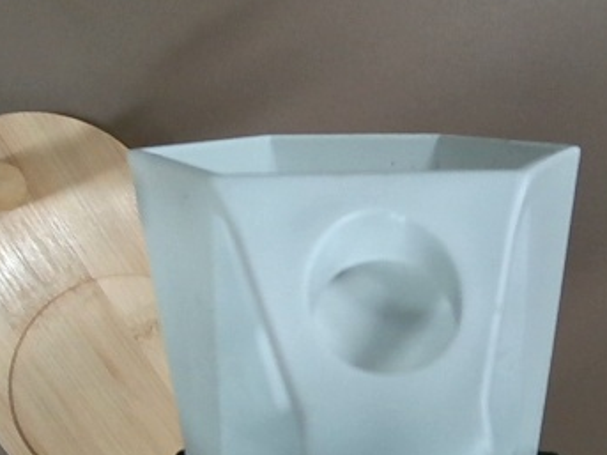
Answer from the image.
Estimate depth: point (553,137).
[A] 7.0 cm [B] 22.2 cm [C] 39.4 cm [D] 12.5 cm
[C]
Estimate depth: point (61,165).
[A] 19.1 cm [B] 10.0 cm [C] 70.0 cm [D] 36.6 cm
[D]
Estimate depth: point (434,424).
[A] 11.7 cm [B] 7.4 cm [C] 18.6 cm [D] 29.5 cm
[A]
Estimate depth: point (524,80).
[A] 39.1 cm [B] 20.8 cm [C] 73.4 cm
[A]
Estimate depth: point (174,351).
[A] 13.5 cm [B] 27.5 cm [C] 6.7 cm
[A]
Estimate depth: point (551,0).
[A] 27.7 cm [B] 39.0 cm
[B]
